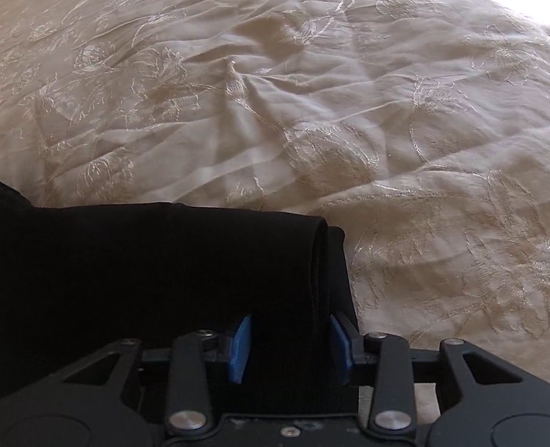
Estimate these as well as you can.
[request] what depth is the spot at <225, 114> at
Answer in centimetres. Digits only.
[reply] 24.2
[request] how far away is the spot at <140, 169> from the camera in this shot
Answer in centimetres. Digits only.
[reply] 23.5
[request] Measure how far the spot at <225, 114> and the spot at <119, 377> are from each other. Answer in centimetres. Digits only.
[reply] 20.6
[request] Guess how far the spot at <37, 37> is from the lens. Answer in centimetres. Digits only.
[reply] 41.2
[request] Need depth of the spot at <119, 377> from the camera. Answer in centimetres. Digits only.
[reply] 6.9
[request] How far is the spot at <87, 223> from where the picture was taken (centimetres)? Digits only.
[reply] 16.4
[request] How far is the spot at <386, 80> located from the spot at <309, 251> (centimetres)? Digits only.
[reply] 16.3
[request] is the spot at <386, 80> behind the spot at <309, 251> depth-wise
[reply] yes
